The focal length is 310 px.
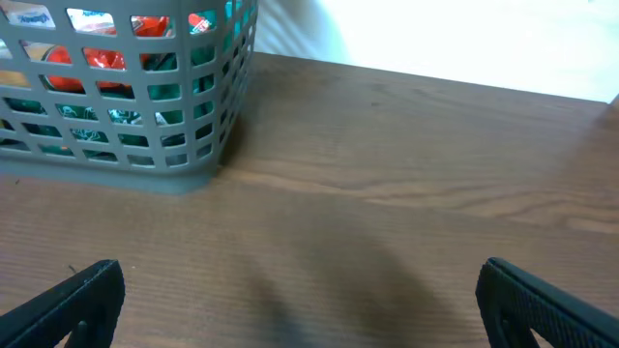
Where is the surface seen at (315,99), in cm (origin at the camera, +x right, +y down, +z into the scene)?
(1.4, -11.3, 48.3)

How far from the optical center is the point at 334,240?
0.950 feet

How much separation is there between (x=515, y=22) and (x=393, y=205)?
1.420 feet

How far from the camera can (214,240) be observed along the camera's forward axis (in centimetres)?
27.5

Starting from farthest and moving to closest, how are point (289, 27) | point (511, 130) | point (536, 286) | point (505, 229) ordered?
point (289, 27), point (511, 130), point (505, 229), point (536, 286)

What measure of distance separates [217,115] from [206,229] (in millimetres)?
102

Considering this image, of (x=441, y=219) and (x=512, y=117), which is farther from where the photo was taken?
(x=512, y=117)

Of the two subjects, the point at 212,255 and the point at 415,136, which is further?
the point at 415,136

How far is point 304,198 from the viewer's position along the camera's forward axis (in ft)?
1.064

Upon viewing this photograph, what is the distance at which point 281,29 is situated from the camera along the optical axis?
0.565 m

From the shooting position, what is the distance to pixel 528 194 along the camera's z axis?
370 mm

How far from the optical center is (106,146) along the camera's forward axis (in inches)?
10.02

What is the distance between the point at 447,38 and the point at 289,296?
52.1 centimetres

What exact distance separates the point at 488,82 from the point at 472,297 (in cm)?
48.3

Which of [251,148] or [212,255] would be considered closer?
[212,255]

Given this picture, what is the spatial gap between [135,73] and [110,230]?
144 millimetres

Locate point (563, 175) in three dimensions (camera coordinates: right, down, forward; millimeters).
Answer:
(338, 4, 409)

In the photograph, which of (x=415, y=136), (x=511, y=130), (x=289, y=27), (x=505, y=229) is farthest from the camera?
(x=289, y=27)

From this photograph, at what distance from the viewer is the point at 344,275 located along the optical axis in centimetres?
26.4

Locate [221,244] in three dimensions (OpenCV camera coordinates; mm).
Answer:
(-75, 62, 273)

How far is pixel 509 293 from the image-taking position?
79 millimetres

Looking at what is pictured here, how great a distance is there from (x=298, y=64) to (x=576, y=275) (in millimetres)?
486

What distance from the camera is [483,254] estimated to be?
0.297 metres
